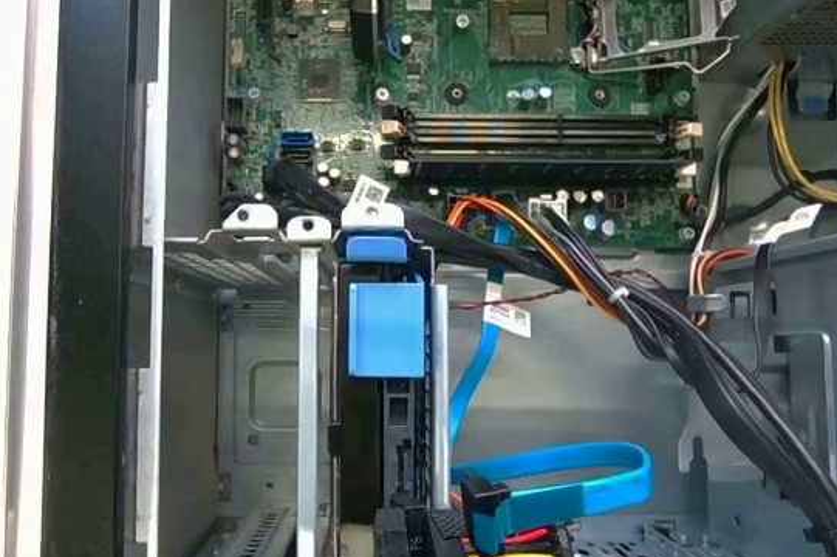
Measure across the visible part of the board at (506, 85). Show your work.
Physical span ≈ 24.3 cm
Opposite edges: (228, 85), (690, 85)
Apparent span = 690 - 228 = 462 px
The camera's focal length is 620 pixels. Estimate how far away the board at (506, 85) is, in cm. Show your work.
Depth = focal length * physical span / apparent span = 620 * 24.3 / 462 = 32.6 cm
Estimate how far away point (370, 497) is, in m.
0.171
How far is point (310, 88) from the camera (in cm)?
31.8
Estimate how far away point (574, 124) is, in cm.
31.2
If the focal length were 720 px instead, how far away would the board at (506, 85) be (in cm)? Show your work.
Depth = focal length * physical span / apparent span = 720 * 24.3 / 462 = 37.9 cm
